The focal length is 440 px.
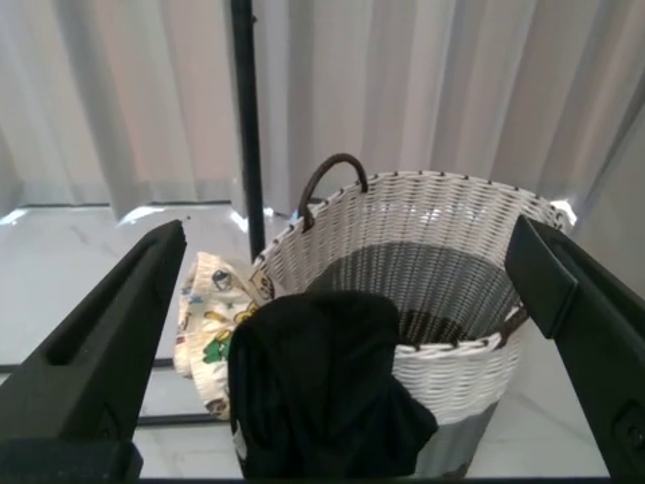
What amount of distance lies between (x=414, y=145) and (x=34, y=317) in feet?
3.72

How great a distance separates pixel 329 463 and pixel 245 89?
44.3 centimetres

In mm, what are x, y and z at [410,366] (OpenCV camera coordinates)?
(88, 124, 432)

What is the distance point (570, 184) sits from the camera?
137.5 cm

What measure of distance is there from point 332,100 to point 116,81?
607 millimetres

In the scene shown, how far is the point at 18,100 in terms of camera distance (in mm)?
1183

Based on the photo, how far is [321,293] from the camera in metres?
0.39

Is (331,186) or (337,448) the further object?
(331,186)

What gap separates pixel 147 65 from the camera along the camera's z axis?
3.814 feet

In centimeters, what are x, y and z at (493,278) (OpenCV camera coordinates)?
(30.8, 6.7, 78.1)

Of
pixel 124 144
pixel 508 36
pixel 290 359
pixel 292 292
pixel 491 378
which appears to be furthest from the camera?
pixel 124 144

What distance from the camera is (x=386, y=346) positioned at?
1.356 feet

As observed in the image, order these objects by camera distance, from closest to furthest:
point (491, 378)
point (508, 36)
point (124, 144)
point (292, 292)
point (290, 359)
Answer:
1. point (290, 359)
2. point (491, 378)
3. point (292, 292)
4. point (508, 36)
5. point (124, 144)

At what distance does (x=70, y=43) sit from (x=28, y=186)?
1.686 ft

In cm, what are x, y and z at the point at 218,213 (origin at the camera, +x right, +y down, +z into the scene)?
(-33.9, -9.4, 141.2)

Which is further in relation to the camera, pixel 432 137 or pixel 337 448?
pixel 432 137

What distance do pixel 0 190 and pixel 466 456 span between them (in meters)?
1.49

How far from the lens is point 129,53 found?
3.741 feet

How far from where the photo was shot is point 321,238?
2.131 feet

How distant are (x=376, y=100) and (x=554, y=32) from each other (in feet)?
1.56

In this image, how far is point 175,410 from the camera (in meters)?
0.85

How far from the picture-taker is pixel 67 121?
1231 millimetres

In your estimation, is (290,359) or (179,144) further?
(179,144)
